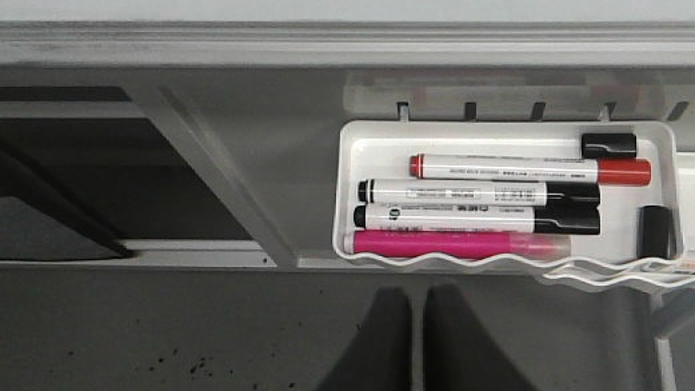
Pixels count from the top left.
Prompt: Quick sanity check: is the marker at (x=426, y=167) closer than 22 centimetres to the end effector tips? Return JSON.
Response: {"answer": false}

